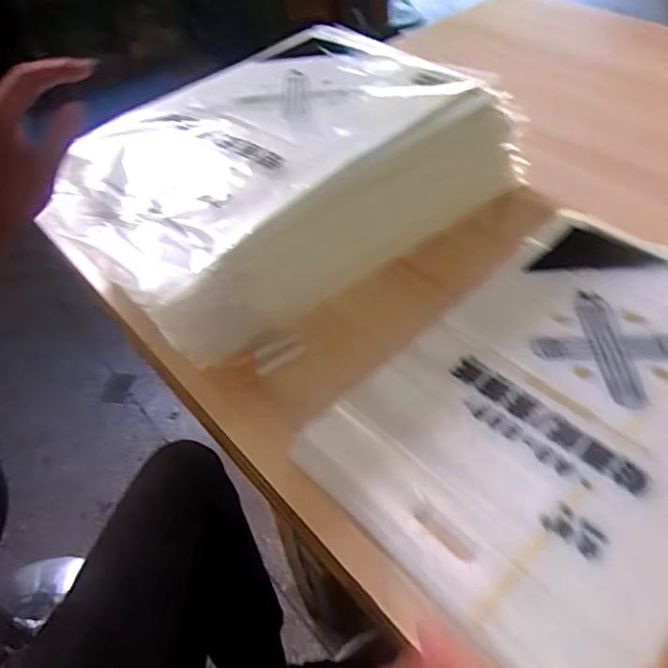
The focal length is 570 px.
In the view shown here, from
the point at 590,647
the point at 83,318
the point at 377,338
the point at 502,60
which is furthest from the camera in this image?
the point at 83,318

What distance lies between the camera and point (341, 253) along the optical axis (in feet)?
2.062

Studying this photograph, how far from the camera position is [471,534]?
47.5 centimetres

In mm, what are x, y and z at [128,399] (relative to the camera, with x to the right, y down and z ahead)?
(-560, 177, 1559)

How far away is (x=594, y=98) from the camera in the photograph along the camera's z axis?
1007 millimetres

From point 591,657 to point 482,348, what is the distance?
29.1 cm

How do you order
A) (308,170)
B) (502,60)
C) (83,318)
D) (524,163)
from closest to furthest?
(308,170)
(524,163)
(502,60)
(83,318)

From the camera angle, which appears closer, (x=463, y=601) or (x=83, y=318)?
(x=463, y=601)

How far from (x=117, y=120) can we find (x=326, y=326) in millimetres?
366

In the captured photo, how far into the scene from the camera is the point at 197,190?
58.1 centimetres

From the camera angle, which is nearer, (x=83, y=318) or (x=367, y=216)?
(x=367, y=216)

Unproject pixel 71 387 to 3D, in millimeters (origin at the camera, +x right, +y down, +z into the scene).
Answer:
(-746, 151, 1629)

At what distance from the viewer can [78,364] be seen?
5.526ft

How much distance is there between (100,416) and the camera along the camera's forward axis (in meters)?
1.535

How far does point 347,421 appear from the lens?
1.763 ft

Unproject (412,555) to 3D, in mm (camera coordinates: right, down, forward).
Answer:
(63, 179, 463)

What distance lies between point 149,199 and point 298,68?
0.985 feet

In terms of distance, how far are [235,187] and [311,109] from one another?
16.2 cm

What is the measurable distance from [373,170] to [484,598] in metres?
0.404

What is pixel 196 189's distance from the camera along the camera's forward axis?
584 millimetres

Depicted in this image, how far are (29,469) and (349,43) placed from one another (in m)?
1.256

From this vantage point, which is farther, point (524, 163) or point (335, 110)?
point (524, 163)

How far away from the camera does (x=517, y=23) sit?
42.98 inches
